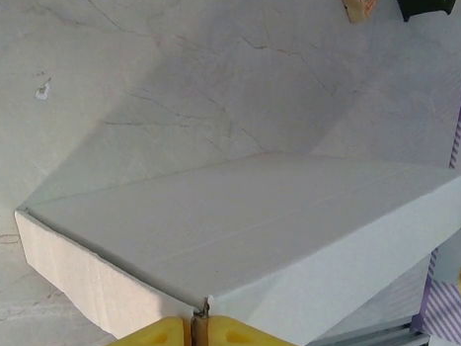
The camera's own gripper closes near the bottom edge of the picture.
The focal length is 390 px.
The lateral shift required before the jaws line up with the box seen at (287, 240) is 3 centimetres right.
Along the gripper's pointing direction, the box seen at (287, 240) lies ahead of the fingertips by 4 centimetres.
